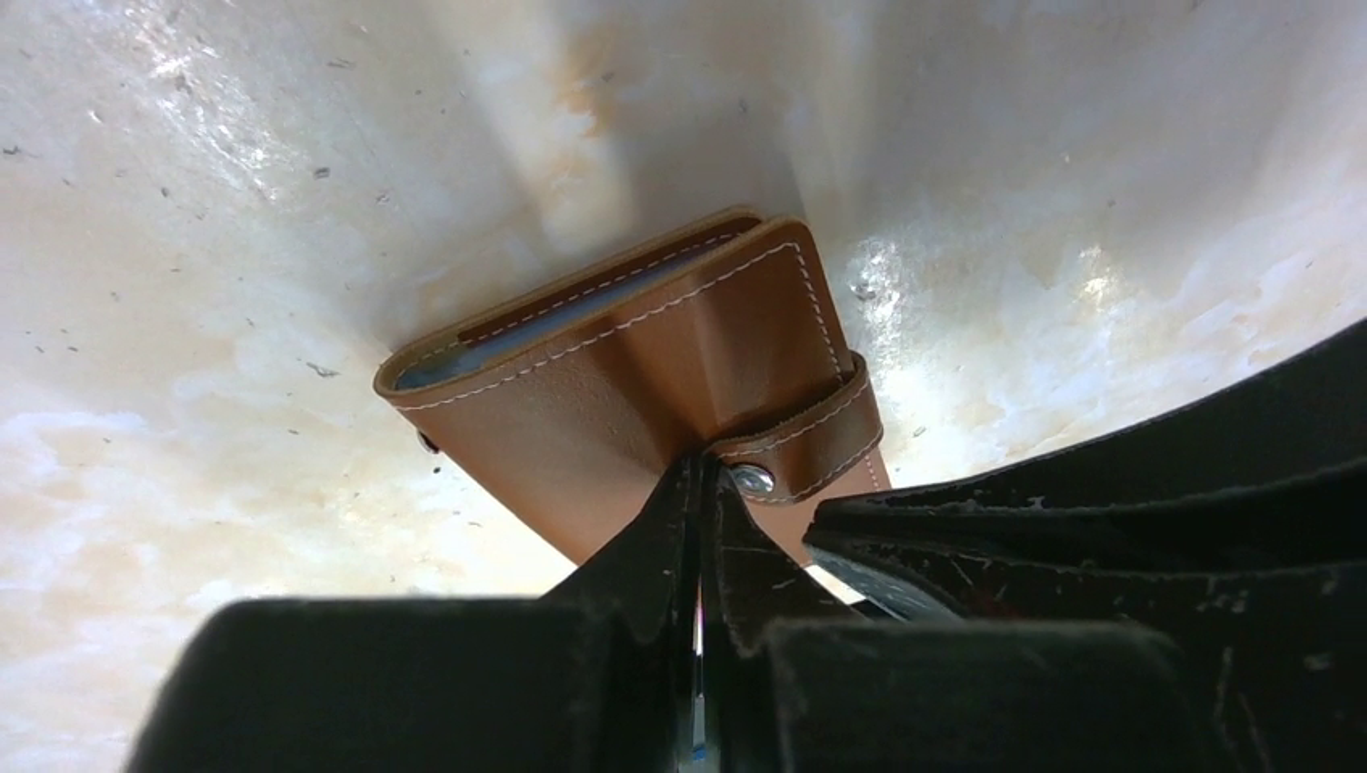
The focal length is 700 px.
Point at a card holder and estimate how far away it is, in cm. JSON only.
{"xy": [671, 355], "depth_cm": 12.2}
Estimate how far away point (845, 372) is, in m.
0.137
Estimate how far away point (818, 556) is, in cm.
13.7
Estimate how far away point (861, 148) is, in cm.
11.7
